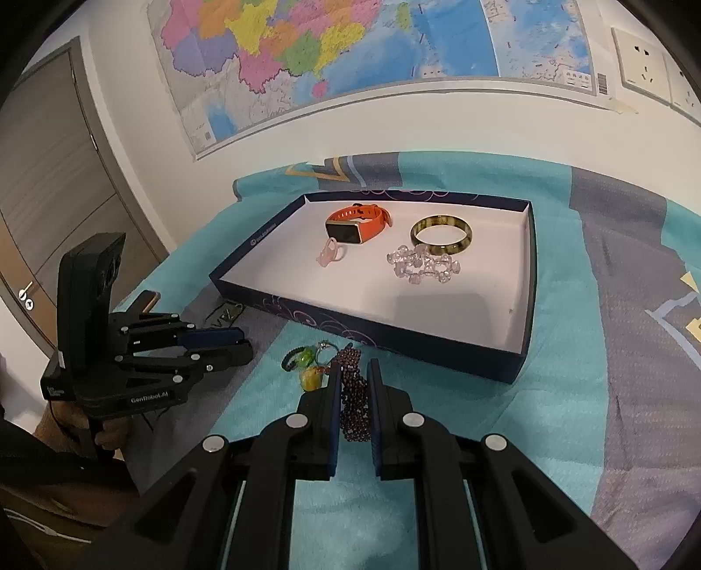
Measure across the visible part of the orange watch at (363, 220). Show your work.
Real span ≈ 7.1 cm
Edge pixels: (328, 235), (387, 212)
Span in the image = √((387 − 328)² + (235 − 212)²) = 63 px
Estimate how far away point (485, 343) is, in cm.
16.1
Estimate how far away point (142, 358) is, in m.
0.14
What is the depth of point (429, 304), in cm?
19.9
